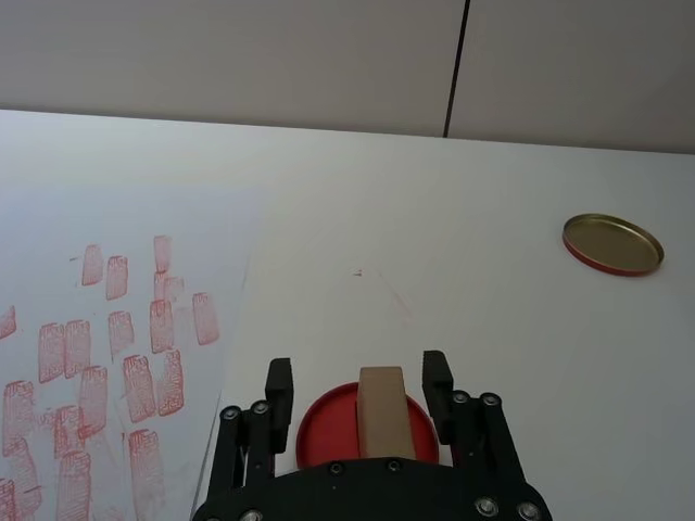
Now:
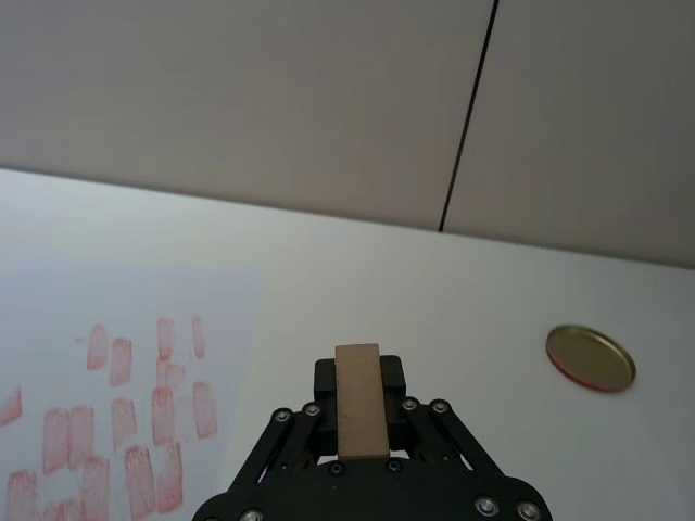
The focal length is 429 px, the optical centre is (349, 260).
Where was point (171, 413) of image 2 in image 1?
[168, 321]
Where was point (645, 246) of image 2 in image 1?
[670, 137]
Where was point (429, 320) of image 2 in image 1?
[436, 220]
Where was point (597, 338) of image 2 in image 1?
[619, 225]
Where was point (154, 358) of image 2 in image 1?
[148, 273]
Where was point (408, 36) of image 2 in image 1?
out of view
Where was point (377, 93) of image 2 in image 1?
out of view
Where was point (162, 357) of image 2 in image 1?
[159, 271]
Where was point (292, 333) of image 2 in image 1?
[291, 241]
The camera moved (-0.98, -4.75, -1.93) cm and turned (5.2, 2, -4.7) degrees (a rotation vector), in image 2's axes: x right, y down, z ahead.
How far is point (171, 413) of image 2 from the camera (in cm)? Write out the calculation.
In image 1: (168, 321)
Lens distortion: small
Without the rotation = (168, 321) rotated by (-5.2, -2, 4.7) degrees = (141, 346)
Disparity in y = 346 - 413 = -67 px
Pixels from centre = 346 - 260 = 86 px
Depth = (focal length * move down - pixels from centre * move ahead) / disparity = (429 * (-4.75) - 86 * (-1.93)) / (-67) = (-2037.75 - (-165.98)) / (-67) = -1871.77 / (-67) = 27.9 cm
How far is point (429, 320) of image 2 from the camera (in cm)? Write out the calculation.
In image 1: (436, 220)
Lens distortion: small
Without the rotation = (436, 220) rotated by (-5.2, -2, 4.7) degrees = (422, 266)
Disparity in y = 266 - 320 = -54 px
Pixels from centre = 266 - 260 = 6 px
Depth = (focal length * move down - pixels from centre * move ahead) / disparity = (429 * (-4.75) - 6 * (-1.93)) / (-54) = (-2037.75 - (-11.58)) / (-54) = -2026.17 / (-54) = 37.5 cm
